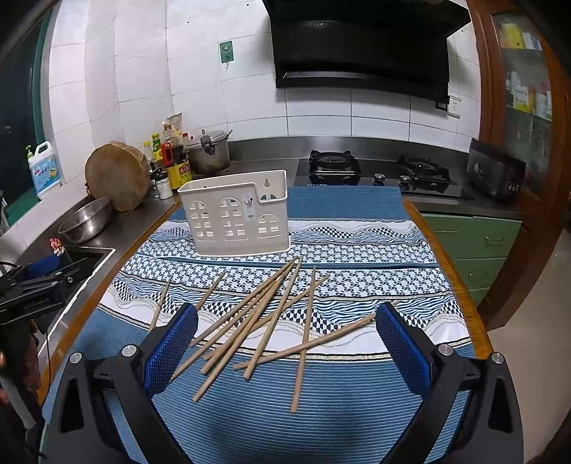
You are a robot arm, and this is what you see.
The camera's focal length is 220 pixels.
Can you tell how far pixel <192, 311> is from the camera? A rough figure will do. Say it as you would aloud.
one hundred three millimetres
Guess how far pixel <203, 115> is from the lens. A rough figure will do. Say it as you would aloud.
one thousand sixteen millimetres
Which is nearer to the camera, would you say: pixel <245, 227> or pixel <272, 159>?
pixel <245, 227>
